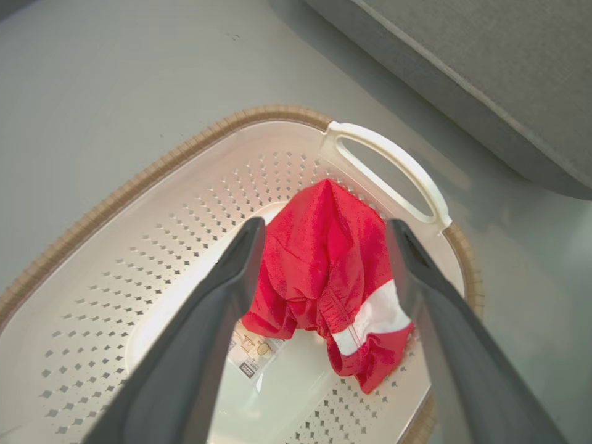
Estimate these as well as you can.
The red garment seen at column 322, row 264 sits 10 inches from the camera.
The distance from the camera to the spot at column 591, row 374 is 13 inches.
The depth at the seat seen at column 538, row 92 is 10 inches.
